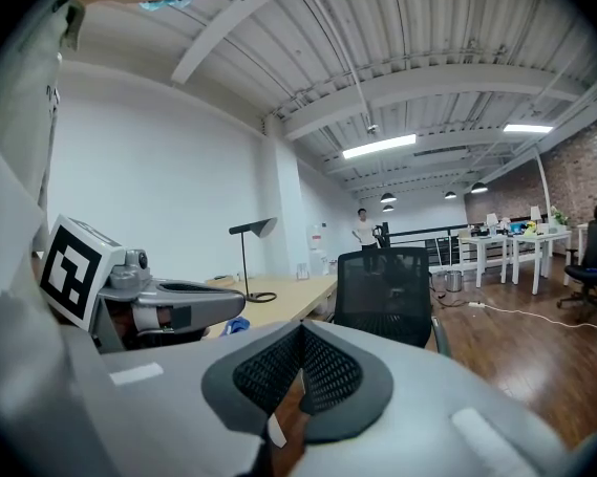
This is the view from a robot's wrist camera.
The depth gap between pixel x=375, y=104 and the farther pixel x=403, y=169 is 2.45 m.
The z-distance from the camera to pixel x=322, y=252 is 2.67 m.
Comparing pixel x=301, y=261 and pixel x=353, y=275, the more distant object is pixel x=301, y=261.
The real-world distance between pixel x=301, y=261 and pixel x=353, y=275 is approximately 1.35 m.
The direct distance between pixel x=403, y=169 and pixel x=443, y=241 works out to 2.51 m.
